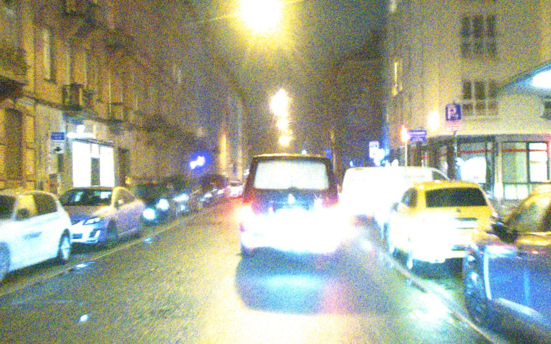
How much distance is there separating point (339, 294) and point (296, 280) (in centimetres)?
255

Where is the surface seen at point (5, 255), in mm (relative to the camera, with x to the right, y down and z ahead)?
(-4098, 1207, 9638)

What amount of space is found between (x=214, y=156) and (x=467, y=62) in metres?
45.0

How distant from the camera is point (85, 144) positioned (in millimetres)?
22955

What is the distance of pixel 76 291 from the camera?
355 inches

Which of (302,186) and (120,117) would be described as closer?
(302,186)

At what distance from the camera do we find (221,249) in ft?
44.3

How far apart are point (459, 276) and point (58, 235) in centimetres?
724

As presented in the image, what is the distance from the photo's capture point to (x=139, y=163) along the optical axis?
38066 mm

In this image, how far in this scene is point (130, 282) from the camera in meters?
9.32

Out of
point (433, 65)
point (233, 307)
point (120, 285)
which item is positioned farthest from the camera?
point (433, 65)

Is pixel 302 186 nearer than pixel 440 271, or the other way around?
pixel 440 271

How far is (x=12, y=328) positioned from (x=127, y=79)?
96.1ft

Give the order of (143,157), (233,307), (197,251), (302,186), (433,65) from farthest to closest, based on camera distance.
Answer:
(143,157) → (433,65) → (197,251) → (302,186) → (233,307)

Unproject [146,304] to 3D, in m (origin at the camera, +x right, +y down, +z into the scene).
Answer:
(-1.61, 1.57, 7.81)

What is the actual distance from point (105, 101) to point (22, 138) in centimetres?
948

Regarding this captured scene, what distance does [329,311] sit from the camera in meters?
7.48

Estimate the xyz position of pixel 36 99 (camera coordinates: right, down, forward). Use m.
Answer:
(-8.45, -2.46, 22.38)

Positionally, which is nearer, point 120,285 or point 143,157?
point 120,285

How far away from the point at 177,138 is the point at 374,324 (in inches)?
1527

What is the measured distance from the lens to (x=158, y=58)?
1721 inches

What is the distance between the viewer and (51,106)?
23.5 m

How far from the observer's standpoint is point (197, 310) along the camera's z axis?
292 inches
